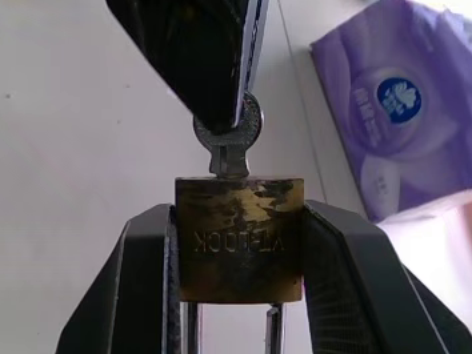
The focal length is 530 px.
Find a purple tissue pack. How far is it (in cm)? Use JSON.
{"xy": [415, 101], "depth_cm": 27.6}
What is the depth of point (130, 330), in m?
0.065
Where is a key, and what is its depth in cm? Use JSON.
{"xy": [228, 147], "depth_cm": 10.0}
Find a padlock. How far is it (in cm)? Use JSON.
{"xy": [238, 224], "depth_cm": 9.5}
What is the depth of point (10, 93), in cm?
19.5
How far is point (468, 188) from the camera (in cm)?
26.0
